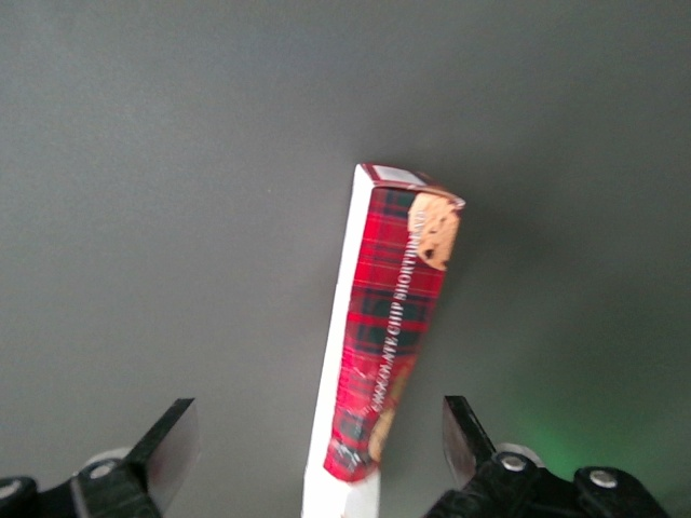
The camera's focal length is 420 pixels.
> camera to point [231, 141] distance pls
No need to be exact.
I'd say 0.23 m.
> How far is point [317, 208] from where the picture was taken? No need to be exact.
That's 0.25 m.
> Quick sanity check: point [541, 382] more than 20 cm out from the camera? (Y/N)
Y
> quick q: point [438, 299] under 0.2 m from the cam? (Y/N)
N
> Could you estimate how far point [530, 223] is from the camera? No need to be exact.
0.27 m or so.
